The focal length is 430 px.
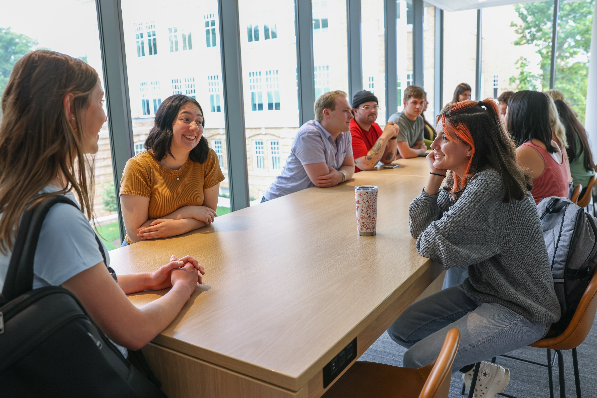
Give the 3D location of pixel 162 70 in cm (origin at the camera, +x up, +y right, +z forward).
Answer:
(90, -95, 301)

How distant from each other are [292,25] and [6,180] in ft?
12.2

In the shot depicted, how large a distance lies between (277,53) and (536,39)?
5672mm

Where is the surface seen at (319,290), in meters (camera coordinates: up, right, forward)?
(-0.24, 0.05, 1.13)

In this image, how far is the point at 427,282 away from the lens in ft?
4.47

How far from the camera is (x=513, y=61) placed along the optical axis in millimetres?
7617

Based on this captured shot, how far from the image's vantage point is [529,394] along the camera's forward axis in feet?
5.96

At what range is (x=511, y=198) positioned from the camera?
1.30 m

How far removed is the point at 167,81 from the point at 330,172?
1371mm

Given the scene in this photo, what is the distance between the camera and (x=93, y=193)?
107 cm

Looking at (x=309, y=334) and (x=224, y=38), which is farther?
(x=224, y=38)

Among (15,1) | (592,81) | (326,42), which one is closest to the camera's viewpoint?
(15,1)

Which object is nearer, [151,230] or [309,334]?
[309,334]

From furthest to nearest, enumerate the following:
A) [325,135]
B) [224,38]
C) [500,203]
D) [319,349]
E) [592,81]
[592,81] > [224,38] > [325,135] > [500,203] > [319,349]

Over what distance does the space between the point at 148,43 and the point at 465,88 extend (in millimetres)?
3562

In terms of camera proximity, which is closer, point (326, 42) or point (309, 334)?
point (309, 334)

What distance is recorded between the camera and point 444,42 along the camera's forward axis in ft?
25.6

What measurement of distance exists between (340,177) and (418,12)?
5.20 meters

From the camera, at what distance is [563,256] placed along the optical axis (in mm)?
1395

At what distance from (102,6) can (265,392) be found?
251cm

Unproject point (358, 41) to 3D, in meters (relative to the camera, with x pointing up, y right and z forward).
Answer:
(1.83, 0.70, 4.98)

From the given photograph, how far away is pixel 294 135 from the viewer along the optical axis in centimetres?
429

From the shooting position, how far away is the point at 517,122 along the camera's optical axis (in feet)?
7.20
